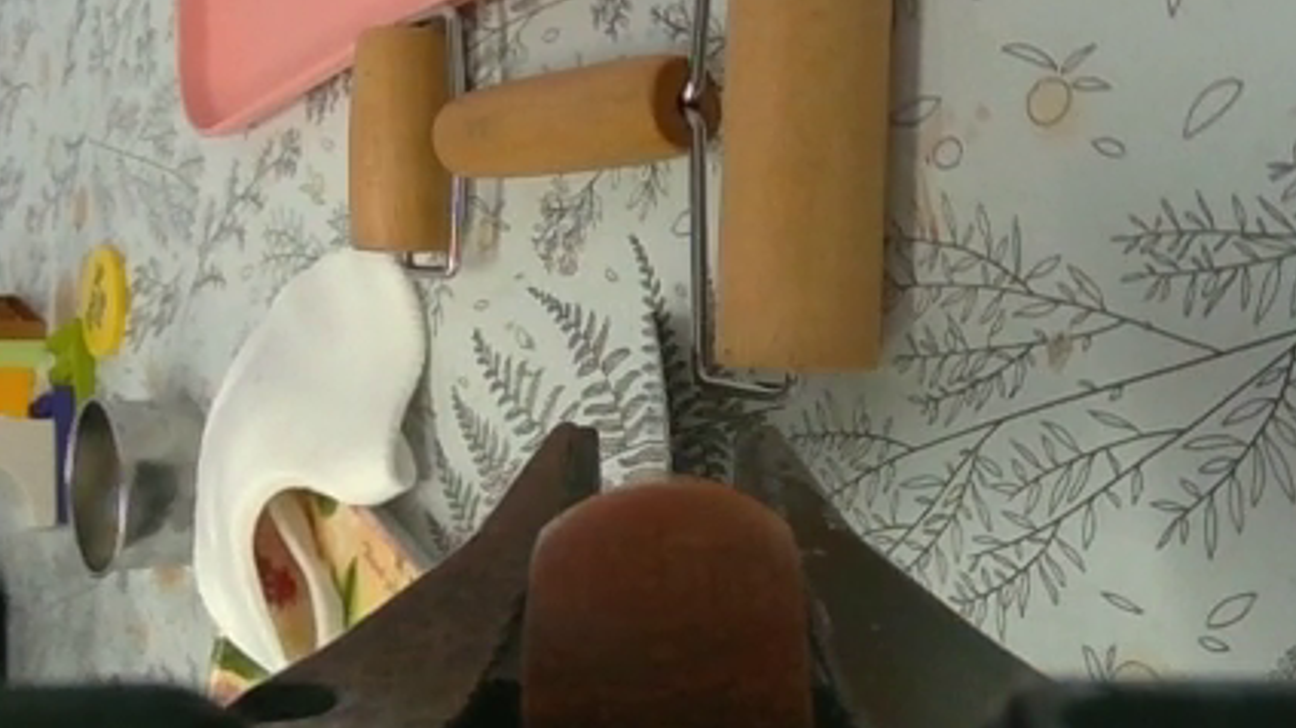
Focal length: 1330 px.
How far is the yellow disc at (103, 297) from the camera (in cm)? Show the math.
True size: about 5.0 cm
Endpoints: (103, 246), (103, 356)
Apparent size = 356 - 246 = 110 px
Distance = focal length * true size / apparent size = 1330 * 5.0 / 110 = 60.5 cm
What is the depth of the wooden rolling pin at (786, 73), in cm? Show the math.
True size: about 2.9 cm
Endpoints: (726, 72), (888, 77)
Apparent size = sqrt((888 - 726)^2 + (77 - 72)^2) = 162 px
Distance = focal length * true size / apparent size = 1330 * 2.9 / 162 = 23.8 cm
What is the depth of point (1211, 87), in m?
0.20
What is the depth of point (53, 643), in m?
0.66
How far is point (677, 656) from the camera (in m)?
0.09
